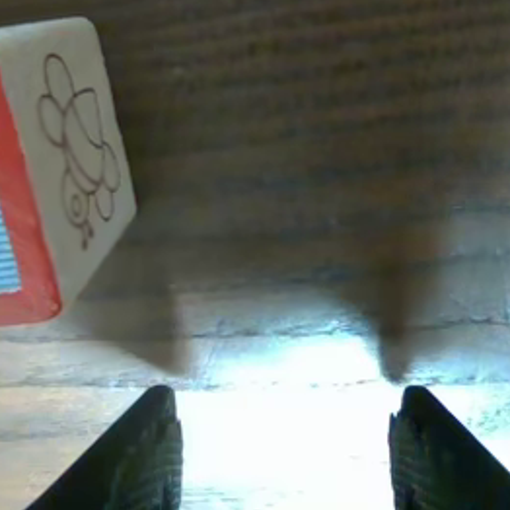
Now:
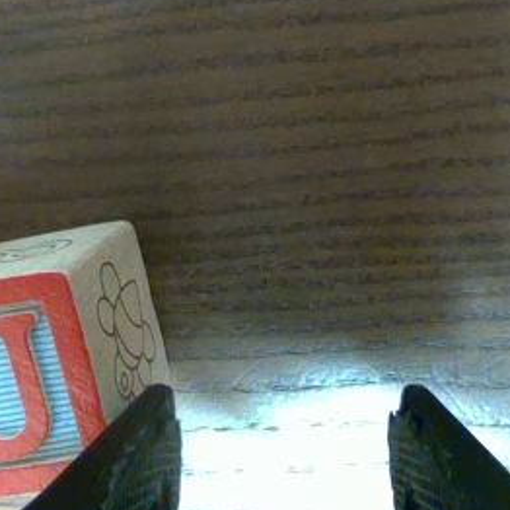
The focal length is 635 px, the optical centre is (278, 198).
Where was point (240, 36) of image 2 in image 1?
out of view
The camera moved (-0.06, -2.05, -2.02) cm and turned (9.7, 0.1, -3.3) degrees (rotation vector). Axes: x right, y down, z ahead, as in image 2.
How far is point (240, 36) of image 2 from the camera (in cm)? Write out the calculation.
Same point in image 1: out of view, so can't triangulate
Estimated depth: about 10.3 cm
